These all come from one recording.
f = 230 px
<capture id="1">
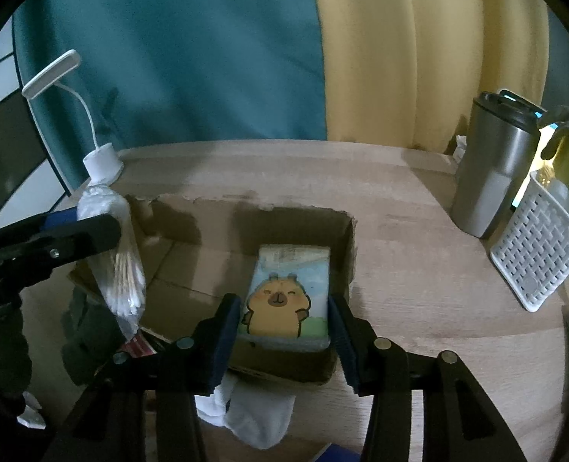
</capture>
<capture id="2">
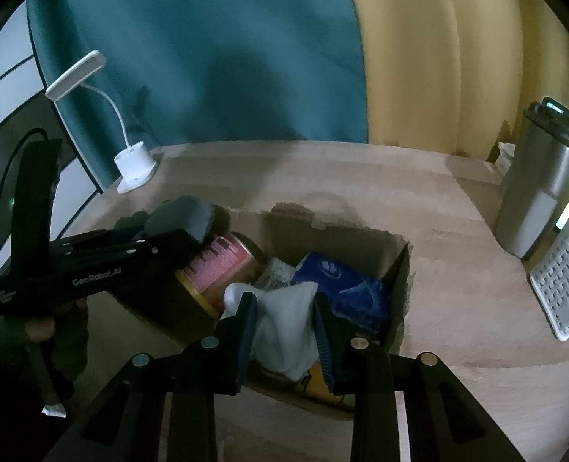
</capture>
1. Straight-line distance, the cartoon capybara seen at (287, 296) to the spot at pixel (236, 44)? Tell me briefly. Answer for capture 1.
About 15.7 in apart.
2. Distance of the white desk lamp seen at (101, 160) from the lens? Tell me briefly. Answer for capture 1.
Roughly 15.5 in from the viewpoint.
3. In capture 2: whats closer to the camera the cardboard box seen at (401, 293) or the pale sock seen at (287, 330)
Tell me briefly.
The pale sock sits closer.
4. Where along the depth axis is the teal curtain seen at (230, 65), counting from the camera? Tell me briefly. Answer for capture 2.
13.3 in or so.
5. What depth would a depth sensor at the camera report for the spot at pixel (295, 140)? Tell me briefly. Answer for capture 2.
About 17.4 in from the camera.
